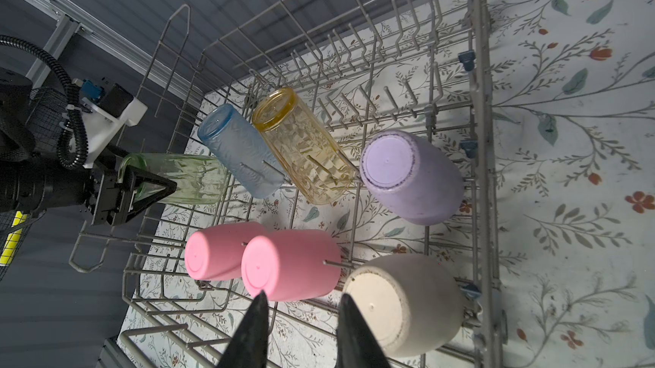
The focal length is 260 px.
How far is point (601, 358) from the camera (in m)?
0.202
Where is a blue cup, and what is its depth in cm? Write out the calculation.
Position in the image: (230, 137)
Edges: (208, 115), (278, 187)
Size in pixels = sqrt((278 - 208)^2 + (187 - 115)^2) = 100 px
True size: about 15.0 cm
Distance = focal length * true size / size in pixels = 260 * 15.0 / 100 = 39.0 cm
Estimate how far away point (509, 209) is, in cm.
27.0
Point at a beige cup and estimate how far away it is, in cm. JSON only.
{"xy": [403, 289], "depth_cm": 17.4}
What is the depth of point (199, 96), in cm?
93.9
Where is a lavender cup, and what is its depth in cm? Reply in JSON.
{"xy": [411, 175], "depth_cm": 19.9}
